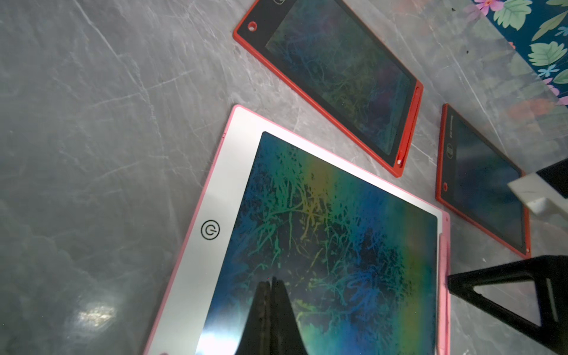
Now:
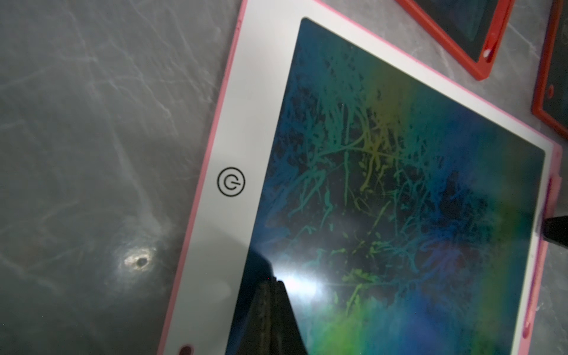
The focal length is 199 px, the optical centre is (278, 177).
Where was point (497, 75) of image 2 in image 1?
[408, 175]
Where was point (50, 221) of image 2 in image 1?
[121, 254]
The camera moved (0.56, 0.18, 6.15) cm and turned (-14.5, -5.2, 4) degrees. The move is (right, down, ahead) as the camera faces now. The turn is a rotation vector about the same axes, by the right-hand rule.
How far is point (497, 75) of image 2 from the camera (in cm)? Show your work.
In image 1: (408, 175)
Lens distortion: small, but non-square pixels can throw off triangulation
Depth ≈ 15.3 cm
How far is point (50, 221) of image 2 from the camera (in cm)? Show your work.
In image 1: (121, 254)
Lens distortion: small
Corrected for the turn = (121, 254) rotated by (14.5, 5.2, -4) degrees = (160, 206)
Disparity in x = 160 - 50 = 110 px
Pixels from centre = 160 - 278 = -118 px
Depth = (focal length * move right - pixels from centre * move ahead) / disparity = (199 * 0.56 - (-118) * 6.15) / 110 = (111.44 - (-725.7)) / 110 = 837.14 / 110 = 7.6 cm
